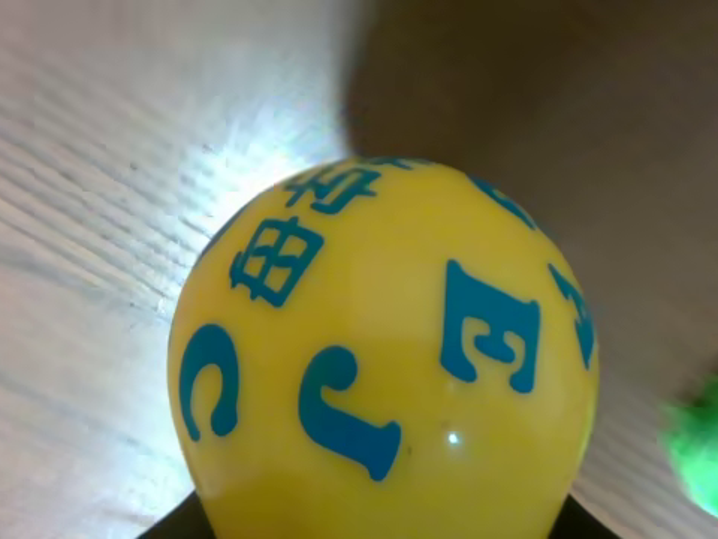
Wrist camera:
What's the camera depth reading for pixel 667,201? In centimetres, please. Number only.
13.0
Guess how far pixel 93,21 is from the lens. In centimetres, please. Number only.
11.7
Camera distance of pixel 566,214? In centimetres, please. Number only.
13.4
